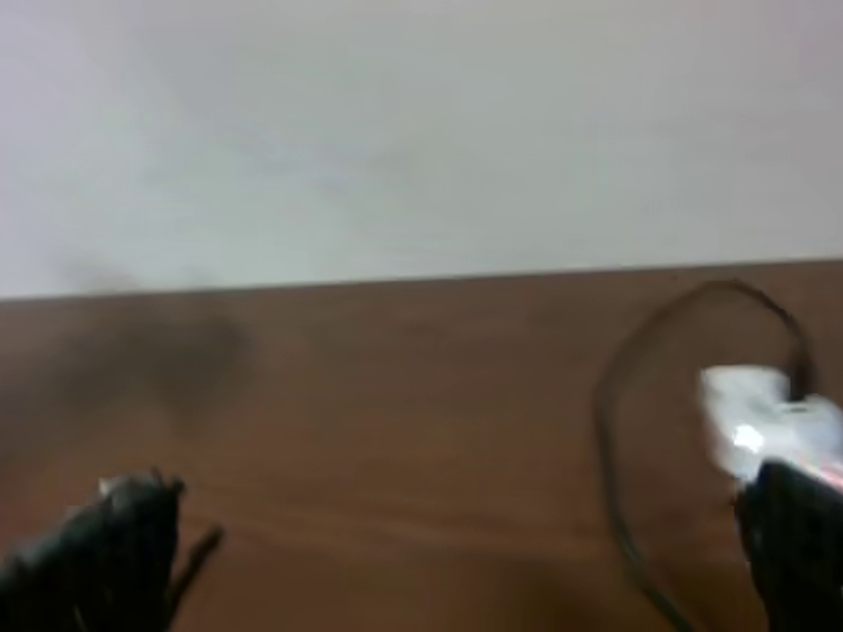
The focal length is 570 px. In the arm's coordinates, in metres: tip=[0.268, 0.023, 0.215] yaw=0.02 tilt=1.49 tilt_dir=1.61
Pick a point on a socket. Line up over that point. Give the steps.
Socket: at (770, 430)
Going straight down, the gripper lands: below the picture
Offset right in the picture ≈ 0.162 m
Offset up in the picture ≈ 0.186 m
Picture right, in the arm's axes = (cos(yaw), sin(yaw)) = (cos(0.02), sin(0.02)) = (1.000, 0.020)
Picture up, in the arm's axes = (-sin(yaw), cos(yaw)) = (-0.020, 1.000)
Move = offset right × picture right + offset up × picture up = 0.162 × (1.000, 0.020) + 0.186 × (-0.020, 1.000) = (0.158, 0.189) m
Goal = tip + move = (0.268, 0.023) + (0.158, 0.189) = (0.426, 0.212) m
Length of the move = √(0.158² + 0.189²) = 0.246 m
Lined up already (within 0.02 m)? 0.246 ≥ 0.02, so no
